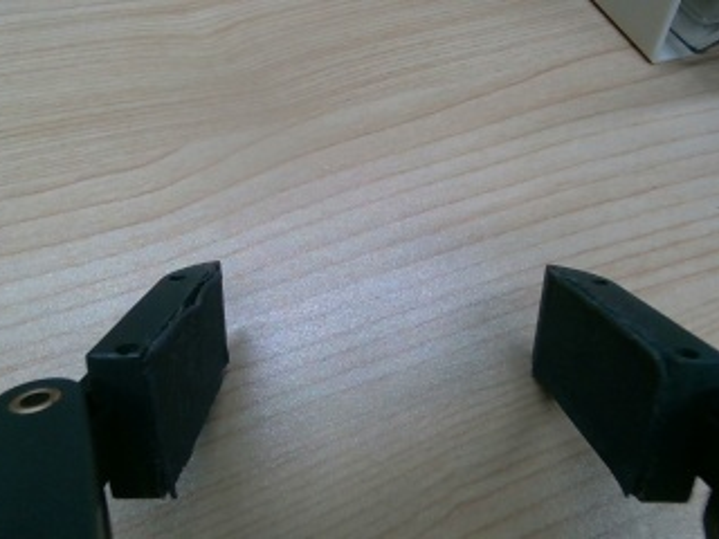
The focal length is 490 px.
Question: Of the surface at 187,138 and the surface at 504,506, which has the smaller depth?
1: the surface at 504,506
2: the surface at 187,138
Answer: 1

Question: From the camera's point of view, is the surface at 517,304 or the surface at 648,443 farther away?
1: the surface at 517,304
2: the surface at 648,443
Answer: 1

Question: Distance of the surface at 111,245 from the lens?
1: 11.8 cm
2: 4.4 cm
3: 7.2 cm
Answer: 1

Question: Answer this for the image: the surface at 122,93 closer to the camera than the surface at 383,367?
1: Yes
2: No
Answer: 2

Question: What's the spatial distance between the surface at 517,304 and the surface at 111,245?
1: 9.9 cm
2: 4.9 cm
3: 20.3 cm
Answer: 1

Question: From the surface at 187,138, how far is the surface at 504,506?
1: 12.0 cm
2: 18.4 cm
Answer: 1

